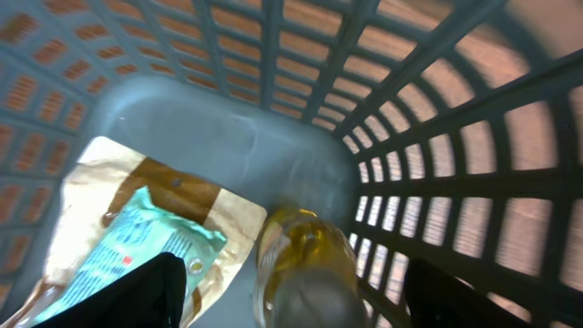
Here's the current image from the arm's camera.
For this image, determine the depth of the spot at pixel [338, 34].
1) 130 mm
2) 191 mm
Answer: 1
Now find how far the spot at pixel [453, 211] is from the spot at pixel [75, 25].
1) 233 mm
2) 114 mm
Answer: 1
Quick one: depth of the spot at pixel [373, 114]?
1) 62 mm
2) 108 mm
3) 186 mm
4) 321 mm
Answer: 3
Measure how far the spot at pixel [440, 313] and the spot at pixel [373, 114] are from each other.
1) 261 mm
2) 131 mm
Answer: 2
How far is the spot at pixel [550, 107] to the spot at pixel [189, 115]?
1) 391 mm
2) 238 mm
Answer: 2
